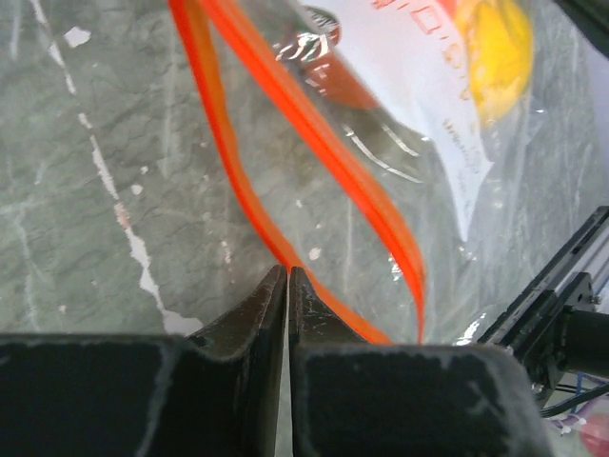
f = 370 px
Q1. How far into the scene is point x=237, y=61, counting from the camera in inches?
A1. roughly 7.0 inches

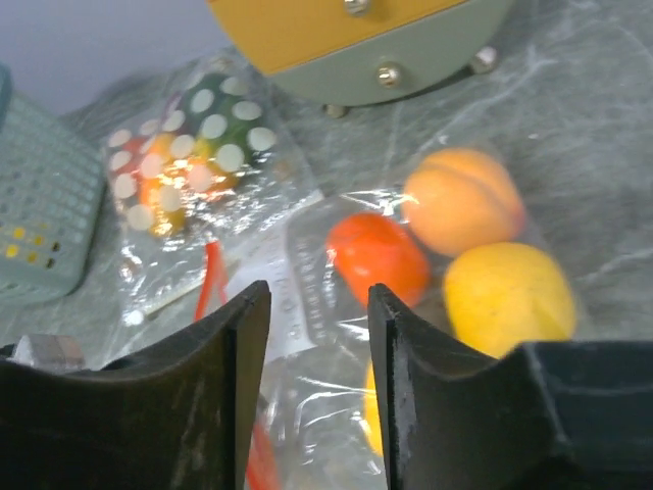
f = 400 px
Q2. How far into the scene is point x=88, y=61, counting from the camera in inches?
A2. roughly 24.6 inches

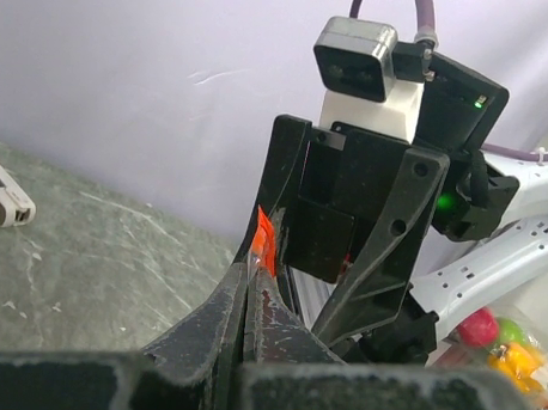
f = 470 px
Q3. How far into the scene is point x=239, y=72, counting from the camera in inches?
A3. roughly 26.1 inches

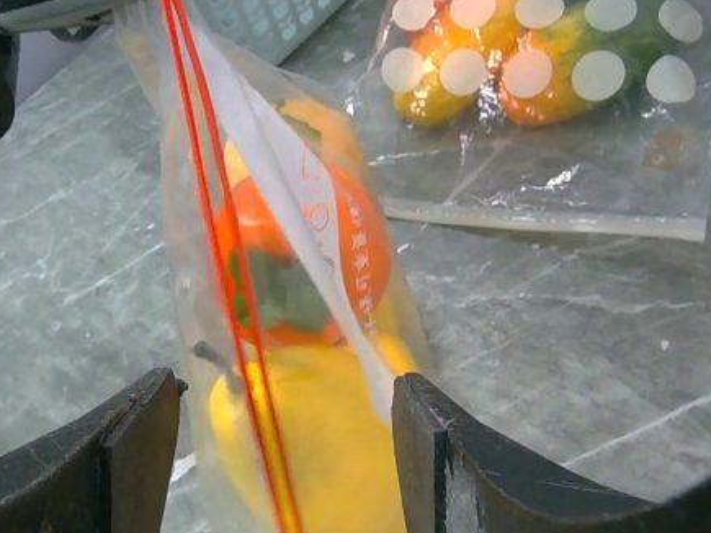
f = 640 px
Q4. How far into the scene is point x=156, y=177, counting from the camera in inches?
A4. roughly 21.7 inches

